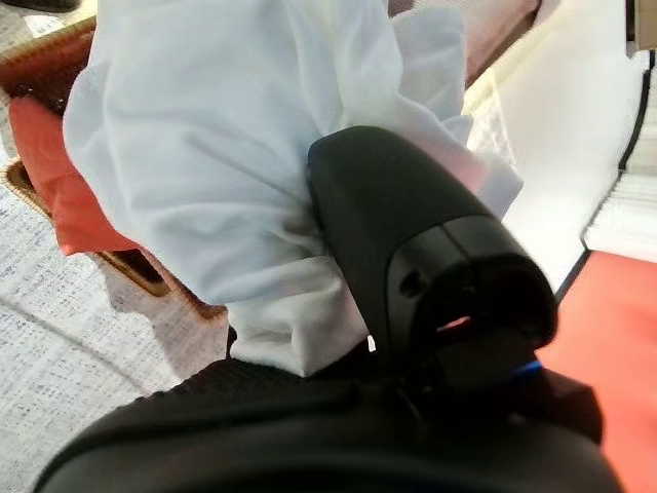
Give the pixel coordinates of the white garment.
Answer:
(227,154)

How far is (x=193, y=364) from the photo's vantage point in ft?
2.424
